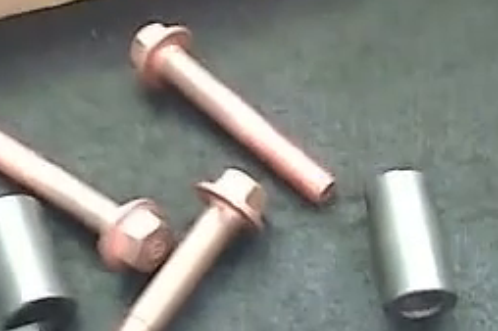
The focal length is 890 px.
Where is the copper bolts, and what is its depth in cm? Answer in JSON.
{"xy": [242, 122], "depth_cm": 25.4}
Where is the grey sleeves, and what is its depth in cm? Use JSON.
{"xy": [406, 243], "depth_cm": 22.2}
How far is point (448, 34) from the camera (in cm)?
27.1
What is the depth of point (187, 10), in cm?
29.2
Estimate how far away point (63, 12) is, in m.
0.300
